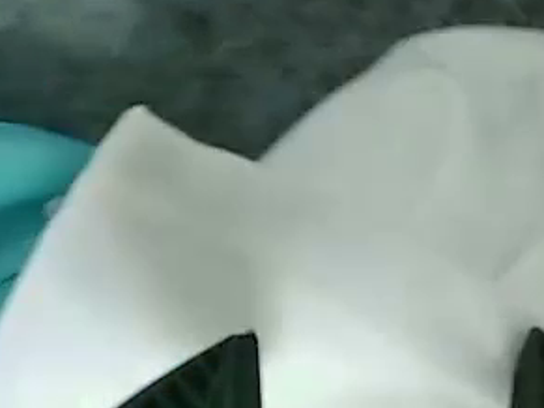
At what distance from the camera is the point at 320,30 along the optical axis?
16.3 cm

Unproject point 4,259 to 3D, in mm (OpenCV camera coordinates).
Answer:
(-45, 9, 145)

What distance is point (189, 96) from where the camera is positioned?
0.554 ft

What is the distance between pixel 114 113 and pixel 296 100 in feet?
0.120

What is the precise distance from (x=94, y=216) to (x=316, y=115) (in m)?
0.047

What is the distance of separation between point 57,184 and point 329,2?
61 millimetres

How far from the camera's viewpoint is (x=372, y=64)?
0.164m

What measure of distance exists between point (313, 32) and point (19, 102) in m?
0.061

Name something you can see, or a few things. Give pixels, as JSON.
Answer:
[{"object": "white cloth", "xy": [464, 231]}]

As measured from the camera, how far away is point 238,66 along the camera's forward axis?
167mm

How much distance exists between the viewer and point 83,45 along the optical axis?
168 millimetres

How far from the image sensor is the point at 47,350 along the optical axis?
0.447 feet

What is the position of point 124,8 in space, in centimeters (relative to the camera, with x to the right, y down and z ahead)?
(-2.9, -3.8, 16.6)

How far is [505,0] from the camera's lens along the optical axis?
0.517 ft

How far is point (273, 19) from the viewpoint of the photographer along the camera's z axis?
0.164 m
